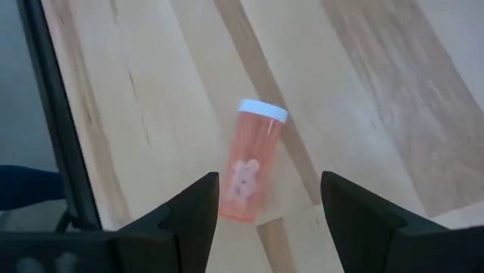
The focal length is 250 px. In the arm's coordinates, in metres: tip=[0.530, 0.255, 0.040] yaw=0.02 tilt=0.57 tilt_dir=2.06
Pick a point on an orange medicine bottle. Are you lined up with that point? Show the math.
Orange medicine bottle: pixel (252, 164)
Where the gripper would land: (281, 178)
Gap right in the image: about -0.018 m
Gap up in the image: about 0.007 m
Image right, in the arm's axes = (cos(yaw), sin(yaw)) = (cos(0.02), sin(0.02)) = (1.000, 0.020)
Image up, in the arm's axes = (-sin(yaw), cos(yaw)) = (-0.020, 1.000)
Move = gap right * image right + gap up * image up = -0.018 * (1.000, 0.020) + 0.007 * (-0.020, 1.000) = (-0.018, 0.007) m
New position = tip + move = (0.530, 0.255) + (-0.018, 0.007) = (0.512, 0.262) m
Distance to move = sqrt((-0.018)^2 + 0.007^2) = 0.019 m
Lined up (within 0.02 m)? 0.019 < 0.02, so yes
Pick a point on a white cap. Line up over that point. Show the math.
White cap: pixel (263, 111)
Where the gripper would land: (281, 178)
Gap right in the image: about -0.009 m
Gap up in the image: about 0.037 m
Image right, in the arm's axes = (cos(yaw), sin(yaw)) = (cos(0.02), sin(0.02)) = (1.000, 0.020)
Image up, in the arm's axes = (-sin(yaw), cos(yaw)) = (-0.020, 1.000)
Move = gap right * image right + gap up * image up = -0.009 * (1.000, 0.020) + 0.037 * (-0.020, 1.000) = (-0.010, 0.037) m
New position = tip + move = (0.530, 0.255) + (-0.010, 0.037) = (0.520, 0.292) m
Distance to move = sqrt((-0.010)^2 + 0.037^2) = 0.038 m
Already lined up (within 0.02 m)? 0.038 >= 0.02, so no
